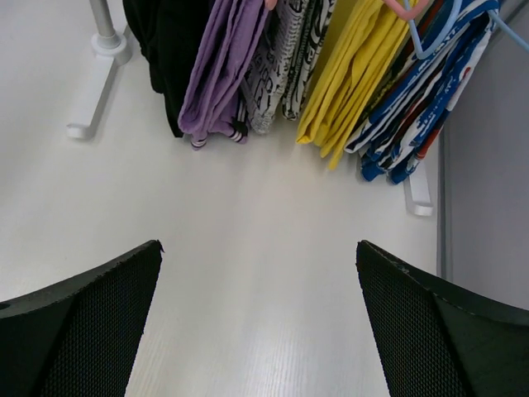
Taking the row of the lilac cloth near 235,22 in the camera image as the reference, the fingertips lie below it.
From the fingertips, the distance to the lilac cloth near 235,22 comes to 240 mm.
